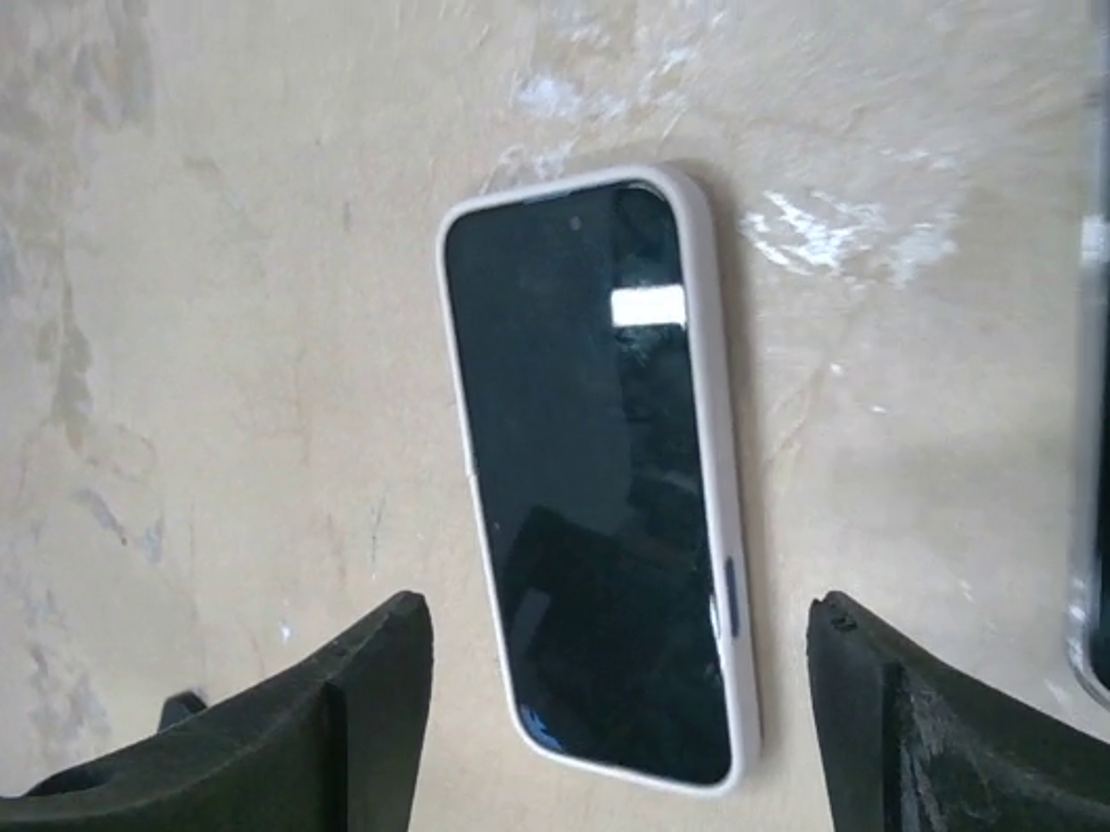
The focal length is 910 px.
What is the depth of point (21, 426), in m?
0.41
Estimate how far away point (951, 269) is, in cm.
17.3
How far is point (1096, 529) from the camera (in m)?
0.16
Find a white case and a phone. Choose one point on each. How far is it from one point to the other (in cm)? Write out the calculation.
White case: pixel (667, 179), depth ≈ 19.0 cm
Phone: pixel (579, 263), depth ≈ 20.6 cm
Difference across the image ≈ 2.3 cm
Depth difference = 20.6 - 19.0 = 1.6 cm
Total distance = √(difference across the image² + depth difference²) = √(2.3² + 1.6²) = 2.8 cm
